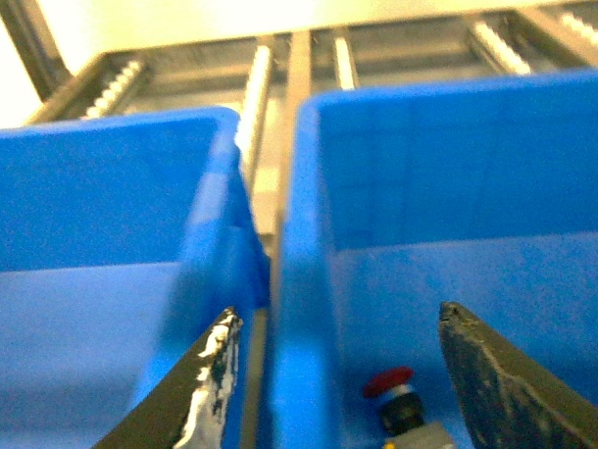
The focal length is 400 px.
The spot at (278, 388) or the spot at (387, 415), which one's closer? Return JSON.
=> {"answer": "spot at (278, 388)"}
Which is nearer to the camera, would you say: the spot at (270, 33) or the spot at (226, 295)? Return JSON.
=> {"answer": "spot at (226, 295)"}
Is the spot at (160, 205) more distant from the camera than 0.8 metres? Return JSON.
=> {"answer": false}
